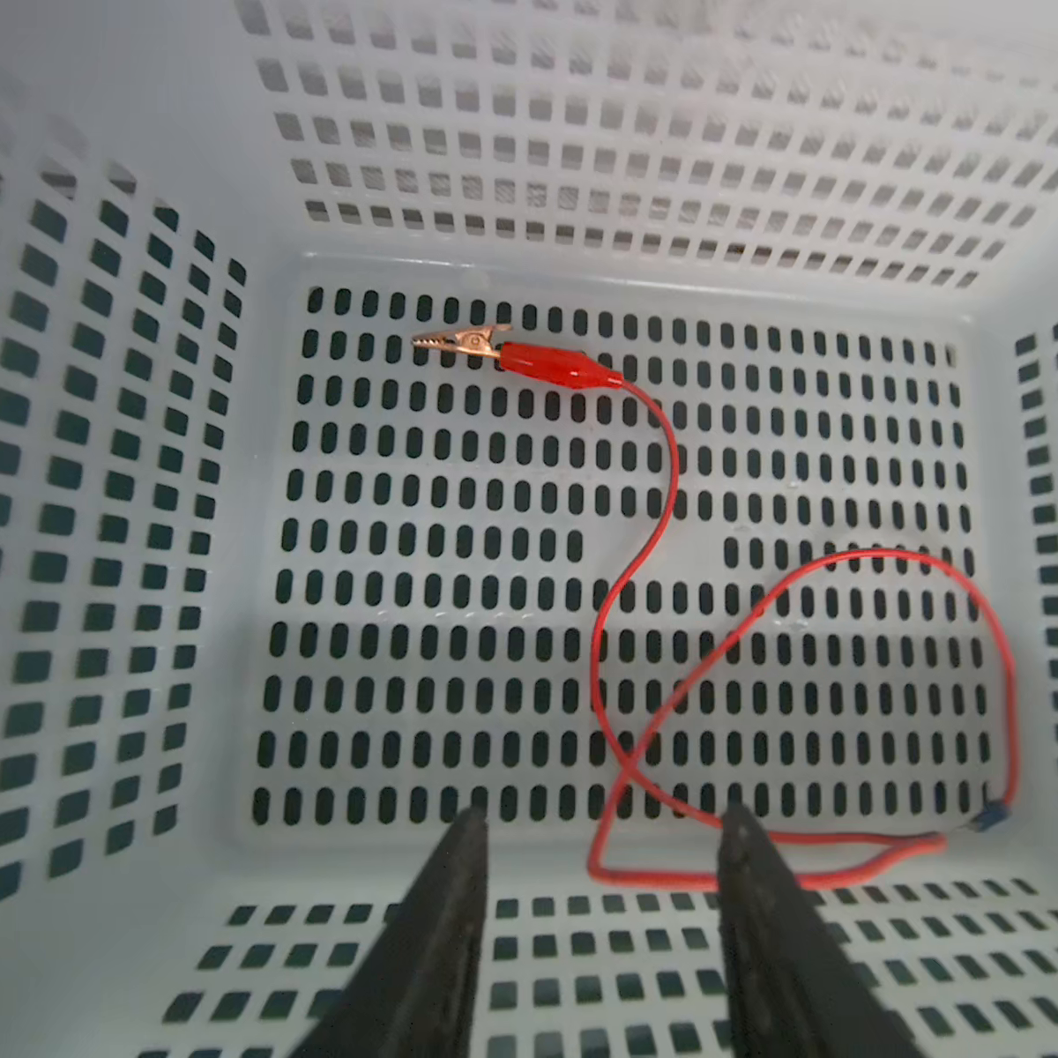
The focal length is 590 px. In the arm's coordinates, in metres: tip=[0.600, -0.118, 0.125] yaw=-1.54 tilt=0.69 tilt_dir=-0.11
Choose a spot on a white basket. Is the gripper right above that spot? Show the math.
White basket: pixel (189, 560)
Going straight down, the gripper lands at: (554, 745)
Offset right in the image ≈ -0.110 m
Offset up in the image ≈ 0.054 m
Image right, in the arm's axes = (cos(yaw), sin(yaw)) = (cos(-1.54), sin(-1.54)) = (0.031, -1.000)
Image up, in the arm's axes = (-sin(yaw), cos(yaw)) = (1.000, 0.031)
Move = offset right · image right + offset up · image up = -0.110 · (0.031, -1.000) + 0.054 · (1.000, 0.031) = (0.051, 0.112) m
New position = tip + move = (0.600, -0.118) + (0.051, 0.112) = (0.651, -0.006) m
Length of the move = √(0.051² + 0.112²) = 0.123 m
Lined up (within 0.02 m)? 0.123 ≥ 0.02, so no
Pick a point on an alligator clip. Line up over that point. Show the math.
Alligator clip: pixel (472, 339)
Going straight down, the gripper lands at: (554, 745)
Offset right in the image ≈ -0.032 m
Offset up in the image ≈ 0.133 m
Image right, in the arm's axes = (cos(yaw), sin(yaw)) = (cos(-1.54), sin(-1.54)) = (0.031, -1.000)
Image up, in the arm's axes = (-sin(yaw), cos(yaw)) = (1.000, 0.031)
Move = offset right · image right + offset up · image up = -0.032 · (0.031, -1.000) + 0.133 · (1.000, 0.031) = (0.132, 0.036) m
New position = tip + move = (0.600, -0.118) + (0.132, 0.036) = (0.732, -0.082) m
Length of the move = √(0.132² + 0.036²) = 0.137 m
Lined up already (within 0.02 m)? 0.137 ≥ 0.02, so no
